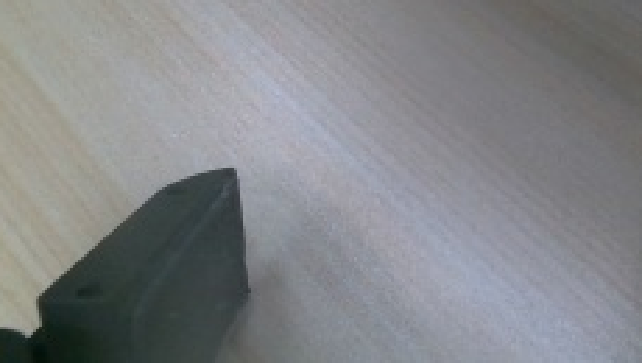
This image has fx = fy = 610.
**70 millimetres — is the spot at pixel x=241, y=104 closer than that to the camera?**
No

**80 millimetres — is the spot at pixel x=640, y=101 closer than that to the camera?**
No

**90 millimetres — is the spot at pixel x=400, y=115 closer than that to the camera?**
No

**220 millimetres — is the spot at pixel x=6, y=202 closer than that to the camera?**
Yes

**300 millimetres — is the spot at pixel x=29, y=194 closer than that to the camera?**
Yes

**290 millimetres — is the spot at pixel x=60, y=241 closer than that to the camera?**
Yes

